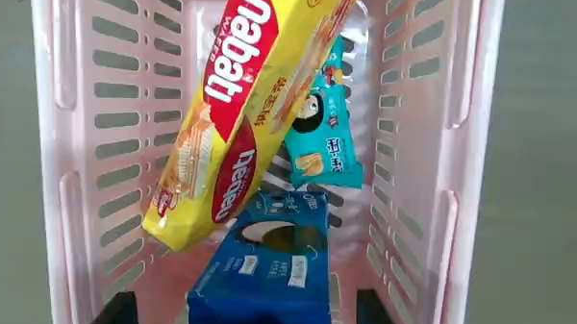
Prompt: Measured only along the gripper's pointing direction, how far away from the fingertips is the teal packet at (319, 137), in mm?
Response: 125

Prompt: Distance of the blue pack at (260, 311) from the lens, in mm?
Response: 147

Prompt: How far must you still advance to be level with the pink basket at (127, 2), in mm?
Response: 77

Prompt: how much do we translate the arm in the plane perpendicular to the gripper's axis to target the teal packet at (319, 137)
In mm, please.
Response: 44 to the right, then 59 up

